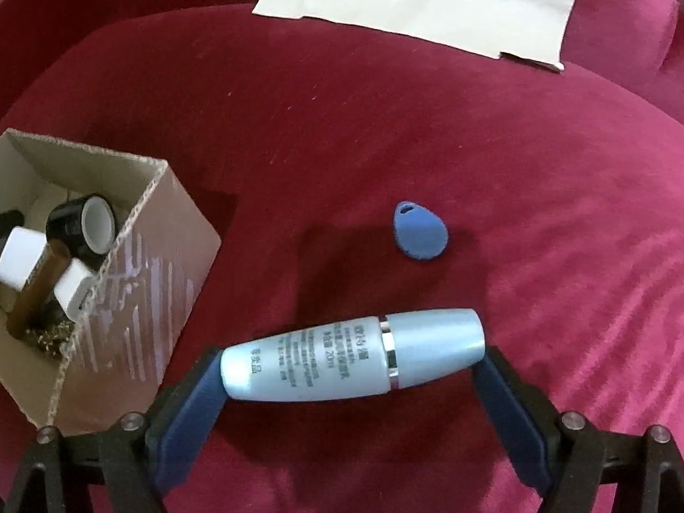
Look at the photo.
(1) For grasp planning: is the width of the blue key fob less than 2 centimetres? Write 1 for yes and 0 for no.
Solution: 0
(2) Horizontal position check: is the blue key fob right or left of the box at (137, 293) in the image?
Solution: Right
(3) Across the image, toward the light blue bottle, which way does the box at (137, 293) need to go? Left or right?
Solution: Right
